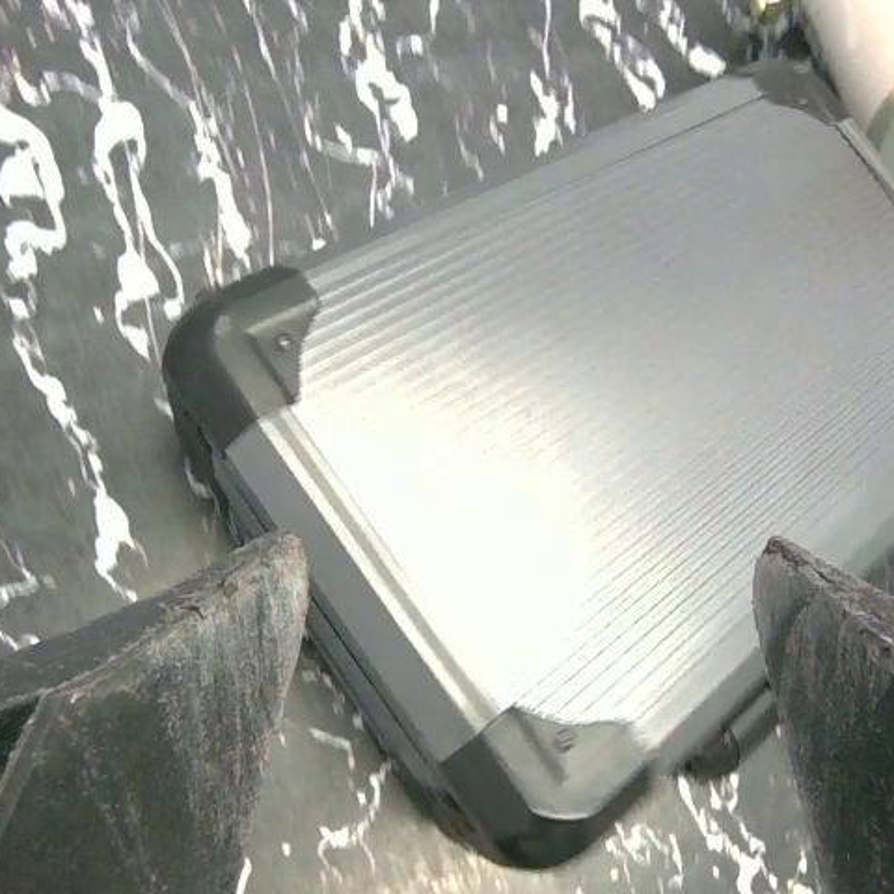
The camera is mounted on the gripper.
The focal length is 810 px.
I want to know the distance between the gripper fingertips and the case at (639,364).
(a) 164 mm
(b) 81 mm
(c) 40 mm
(a)
